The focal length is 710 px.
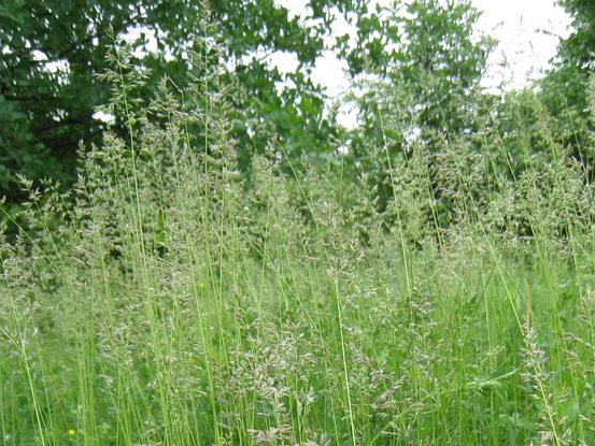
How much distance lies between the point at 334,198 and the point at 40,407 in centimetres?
146

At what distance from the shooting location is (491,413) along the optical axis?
2303mm

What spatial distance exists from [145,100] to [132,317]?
9.95 feet

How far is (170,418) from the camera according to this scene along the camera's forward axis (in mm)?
2176

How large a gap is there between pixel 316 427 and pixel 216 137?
99 cm

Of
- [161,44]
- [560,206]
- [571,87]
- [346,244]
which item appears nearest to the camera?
[346,244]

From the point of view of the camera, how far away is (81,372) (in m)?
2.47

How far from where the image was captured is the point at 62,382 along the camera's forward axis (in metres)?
3.74

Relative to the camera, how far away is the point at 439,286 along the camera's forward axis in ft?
8.26

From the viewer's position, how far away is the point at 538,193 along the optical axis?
288cm

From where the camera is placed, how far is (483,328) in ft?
9.51

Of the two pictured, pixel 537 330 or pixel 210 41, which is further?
pixel 537 330

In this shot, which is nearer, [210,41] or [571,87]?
[210,41]

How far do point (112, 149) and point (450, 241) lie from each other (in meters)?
1.44

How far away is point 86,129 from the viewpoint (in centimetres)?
588

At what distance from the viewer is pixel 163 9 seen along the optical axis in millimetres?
5430

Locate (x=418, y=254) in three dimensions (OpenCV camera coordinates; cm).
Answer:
(50, 13, 299)

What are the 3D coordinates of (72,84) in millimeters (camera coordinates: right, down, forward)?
(-1681, -1039, 5201)

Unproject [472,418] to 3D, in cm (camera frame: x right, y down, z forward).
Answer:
(53, 59, 216)

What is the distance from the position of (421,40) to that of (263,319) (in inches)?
368

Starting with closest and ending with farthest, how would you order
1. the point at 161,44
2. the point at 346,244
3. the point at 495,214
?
the point at 346,244 → the point at 495,214 → the point at 161,44

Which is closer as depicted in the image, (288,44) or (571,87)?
(288,44)

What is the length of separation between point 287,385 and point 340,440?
288 mm
